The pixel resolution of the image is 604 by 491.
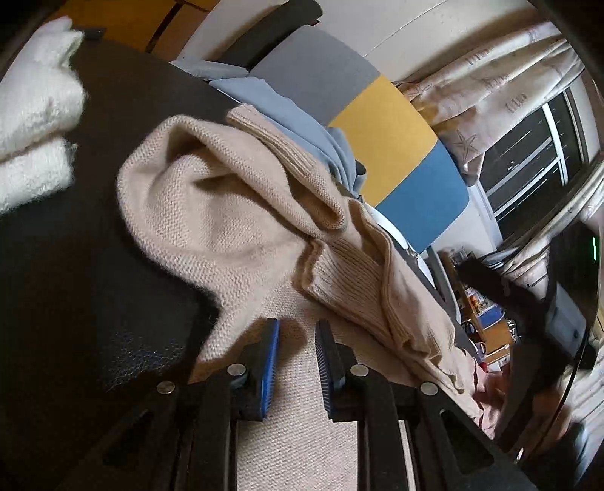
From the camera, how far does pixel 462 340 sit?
492mm

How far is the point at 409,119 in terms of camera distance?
751mm

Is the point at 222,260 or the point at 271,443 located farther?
the point at 222,260

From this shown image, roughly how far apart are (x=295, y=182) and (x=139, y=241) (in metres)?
0.12

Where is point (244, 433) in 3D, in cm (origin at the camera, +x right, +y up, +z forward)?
(-2.3, -7.4, 7.8)

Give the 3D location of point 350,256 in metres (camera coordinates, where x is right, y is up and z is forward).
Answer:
(0.043, 0.004, 0.192)

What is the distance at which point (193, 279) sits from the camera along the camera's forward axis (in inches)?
3.88

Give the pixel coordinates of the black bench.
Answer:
[76,264]

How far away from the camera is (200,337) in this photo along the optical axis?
0.310 feet

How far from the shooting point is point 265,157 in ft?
0.48

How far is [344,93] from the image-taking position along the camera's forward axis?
0.71m

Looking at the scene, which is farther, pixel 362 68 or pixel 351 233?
pixel 362 68

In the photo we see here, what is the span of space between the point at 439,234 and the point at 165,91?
3.920 ft

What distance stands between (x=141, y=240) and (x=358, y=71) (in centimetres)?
99.2

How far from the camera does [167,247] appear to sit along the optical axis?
95mm

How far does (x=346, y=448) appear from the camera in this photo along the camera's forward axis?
3.95 inches

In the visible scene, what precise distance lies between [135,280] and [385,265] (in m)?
0.20

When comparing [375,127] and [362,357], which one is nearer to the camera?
[362,357]
